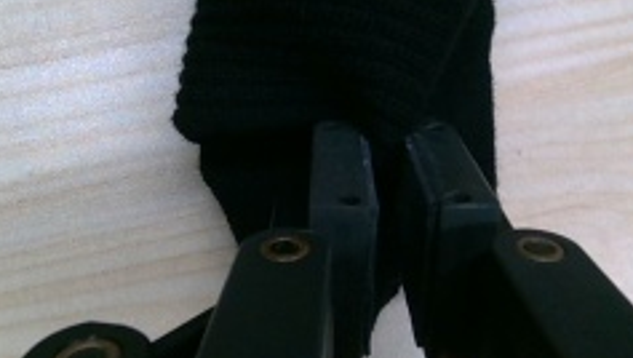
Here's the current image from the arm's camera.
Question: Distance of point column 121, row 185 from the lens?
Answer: 0.120 m

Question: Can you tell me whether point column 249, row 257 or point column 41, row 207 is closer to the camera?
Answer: point column 249, row 257

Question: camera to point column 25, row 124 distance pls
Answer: 0.118 m

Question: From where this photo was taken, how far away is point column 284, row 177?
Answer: 0.104 m

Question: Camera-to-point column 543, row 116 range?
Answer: 0.135 m

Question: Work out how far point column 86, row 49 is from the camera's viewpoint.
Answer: 0.122 m

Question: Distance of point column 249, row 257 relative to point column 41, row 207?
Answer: 0.063 m

